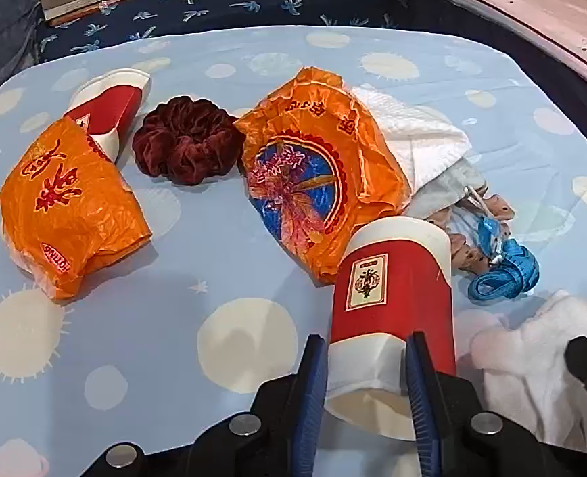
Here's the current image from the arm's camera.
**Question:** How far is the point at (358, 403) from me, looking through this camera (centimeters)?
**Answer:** 12.5

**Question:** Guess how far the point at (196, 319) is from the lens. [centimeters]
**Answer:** 21.4

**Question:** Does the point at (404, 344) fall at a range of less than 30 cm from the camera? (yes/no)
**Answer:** yes

